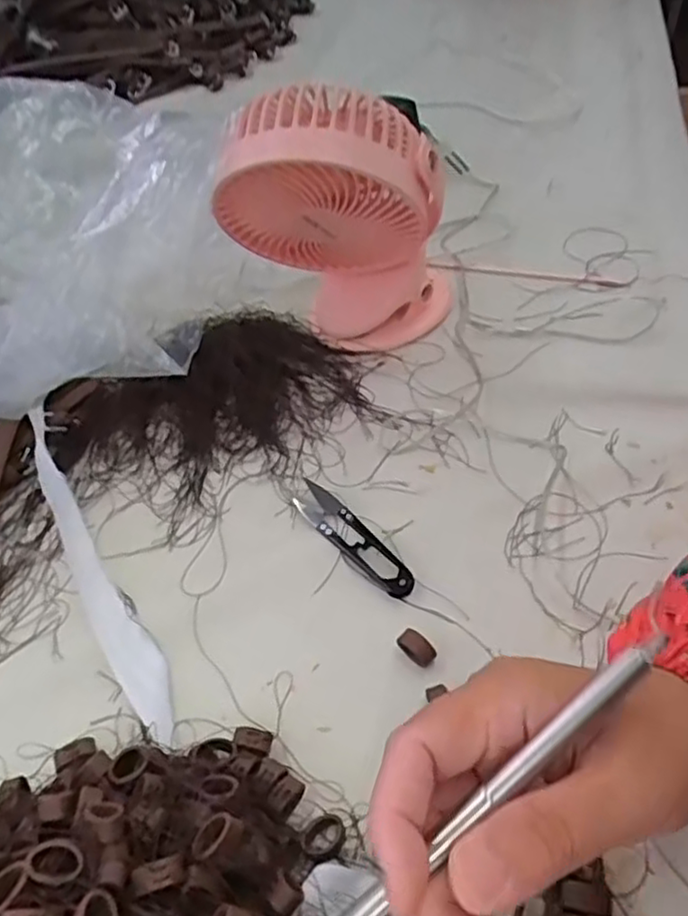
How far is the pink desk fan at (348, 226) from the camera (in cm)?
46.5
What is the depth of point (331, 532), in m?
0.41
